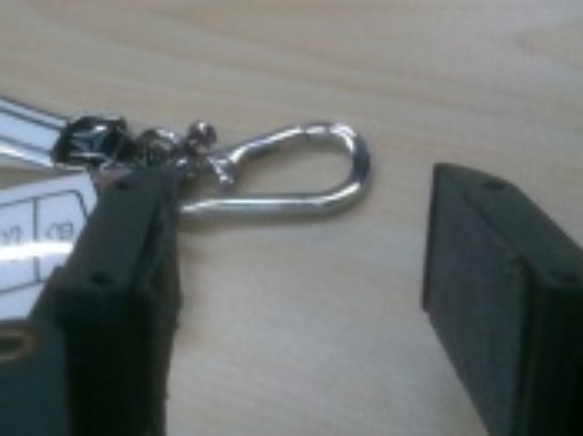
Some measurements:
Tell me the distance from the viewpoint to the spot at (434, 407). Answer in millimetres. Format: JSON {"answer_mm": 131}
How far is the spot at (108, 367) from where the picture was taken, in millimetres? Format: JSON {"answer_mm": 72}
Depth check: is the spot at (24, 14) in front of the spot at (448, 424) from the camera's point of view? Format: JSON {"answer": false}
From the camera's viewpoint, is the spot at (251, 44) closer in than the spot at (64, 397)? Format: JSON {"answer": false}
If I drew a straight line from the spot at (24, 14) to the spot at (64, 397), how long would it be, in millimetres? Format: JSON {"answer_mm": 186}
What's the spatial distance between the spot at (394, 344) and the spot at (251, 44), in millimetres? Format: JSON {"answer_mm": 89}
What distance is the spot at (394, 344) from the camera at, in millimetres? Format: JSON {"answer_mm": 138}
